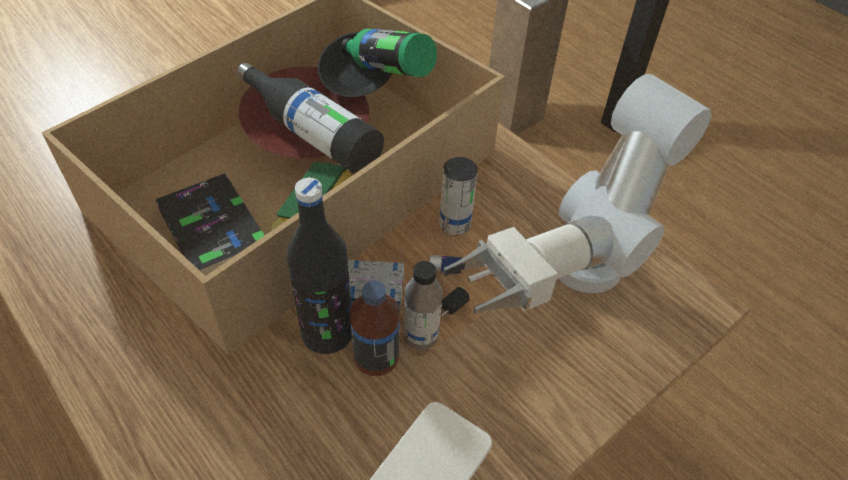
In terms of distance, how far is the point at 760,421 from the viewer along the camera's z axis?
185.2cm

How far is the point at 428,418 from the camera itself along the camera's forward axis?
74.8cm

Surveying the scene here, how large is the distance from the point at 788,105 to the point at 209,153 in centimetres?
238.0

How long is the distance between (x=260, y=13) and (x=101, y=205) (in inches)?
28.04

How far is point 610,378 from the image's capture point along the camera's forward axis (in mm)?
986

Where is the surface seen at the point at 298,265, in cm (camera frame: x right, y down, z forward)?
(-15.4, 3.1, 85.4)

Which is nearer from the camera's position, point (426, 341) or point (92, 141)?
point (426, 341)

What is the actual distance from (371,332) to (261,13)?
3.150ft

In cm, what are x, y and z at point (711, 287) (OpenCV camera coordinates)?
(45.4, 7.5, 109.8)

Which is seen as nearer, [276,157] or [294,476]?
[294,476]

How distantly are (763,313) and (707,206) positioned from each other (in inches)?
17.32

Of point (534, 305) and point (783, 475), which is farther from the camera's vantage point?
point (783, 475)

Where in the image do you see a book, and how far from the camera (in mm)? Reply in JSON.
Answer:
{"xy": [209, 222], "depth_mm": 1111}

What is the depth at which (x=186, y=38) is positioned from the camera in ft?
4.871

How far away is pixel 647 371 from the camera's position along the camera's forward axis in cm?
99.5

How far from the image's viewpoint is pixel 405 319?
972mm

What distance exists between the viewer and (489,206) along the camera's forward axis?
119.5 cm

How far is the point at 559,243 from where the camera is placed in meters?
0.888
